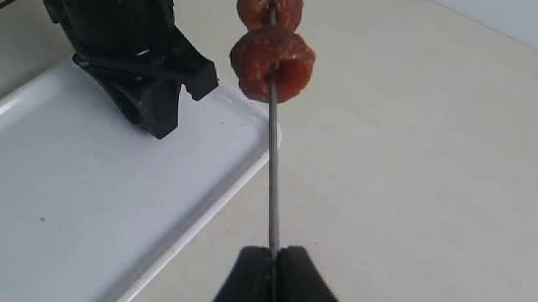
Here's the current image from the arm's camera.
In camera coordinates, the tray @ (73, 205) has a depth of 368 millimetres.
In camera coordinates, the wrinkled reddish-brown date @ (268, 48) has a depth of 131 millimetres.
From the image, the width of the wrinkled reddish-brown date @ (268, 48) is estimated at 21 millimetres.
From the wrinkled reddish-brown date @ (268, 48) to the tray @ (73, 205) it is 286 millimetres.
